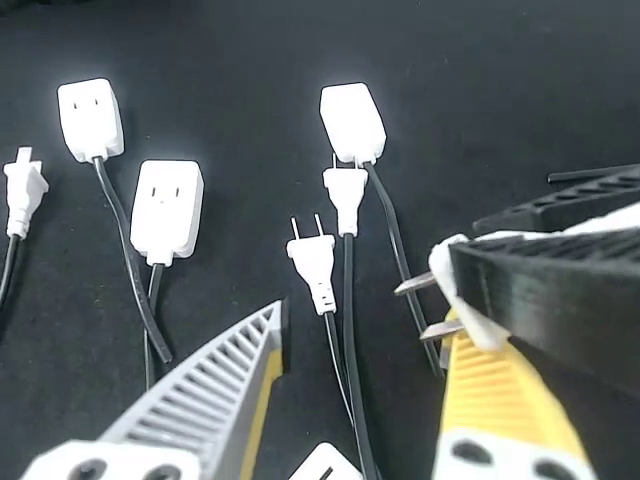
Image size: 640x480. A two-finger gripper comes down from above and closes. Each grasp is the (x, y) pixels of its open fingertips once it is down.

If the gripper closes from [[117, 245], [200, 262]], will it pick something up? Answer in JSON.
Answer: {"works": true}

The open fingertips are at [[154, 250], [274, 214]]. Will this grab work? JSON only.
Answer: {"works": false, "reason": "finger_hits_object"}

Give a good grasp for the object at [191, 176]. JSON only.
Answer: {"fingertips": [[106, 231], [229, 224]]}

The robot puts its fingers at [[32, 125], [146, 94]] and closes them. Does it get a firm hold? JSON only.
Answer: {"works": true}

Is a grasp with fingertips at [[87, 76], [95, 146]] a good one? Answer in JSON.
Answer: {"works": false, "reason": "finger_hits_object"}

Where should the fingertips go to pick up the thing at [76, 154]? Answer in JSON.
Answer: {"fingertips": [[49, 149], [142, 131]]}

